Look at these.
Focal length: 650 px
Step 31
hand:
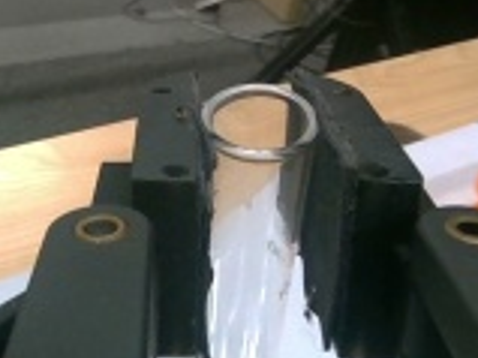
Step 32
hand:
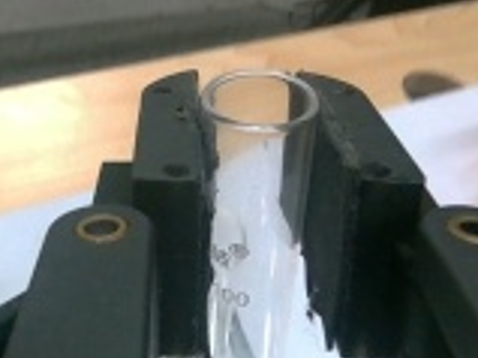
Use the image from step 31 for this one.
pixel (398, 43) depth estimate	147 cm
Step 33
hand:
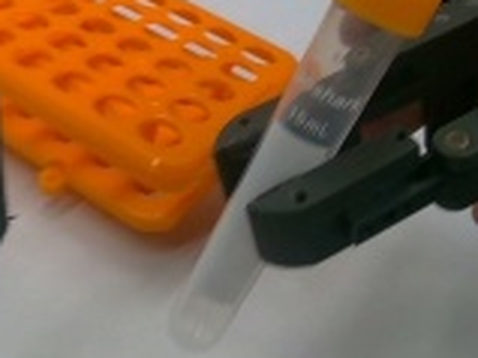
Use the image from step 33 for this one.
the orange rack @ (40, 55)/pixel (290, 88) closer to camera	Pixel (290, 88)
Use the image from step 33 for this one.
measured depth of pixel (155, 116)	26 cm
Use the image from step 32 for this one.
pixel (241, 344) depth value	10 cm
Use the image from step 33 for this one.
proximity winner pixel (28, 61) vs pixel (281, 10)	Pixel (28, 61)
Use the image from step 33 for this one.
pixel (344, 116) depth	14 cm
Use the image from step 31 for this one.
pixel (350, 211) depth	8 cm
